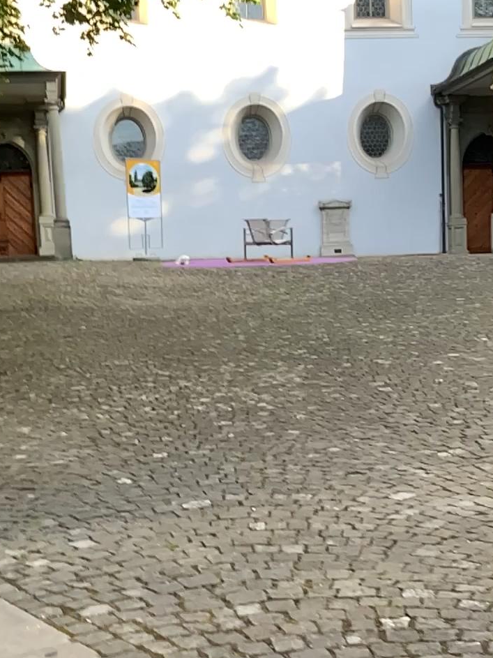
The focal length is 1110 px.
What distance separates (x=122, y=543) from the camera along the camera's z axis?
343 centimetres

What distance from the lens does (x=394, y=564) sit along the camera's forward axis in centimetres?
314

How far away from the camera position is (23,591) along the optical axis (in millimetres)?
3025

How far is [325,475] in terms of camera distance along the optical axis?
171 inches

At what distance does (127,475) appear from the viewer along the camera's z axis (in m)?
4.34
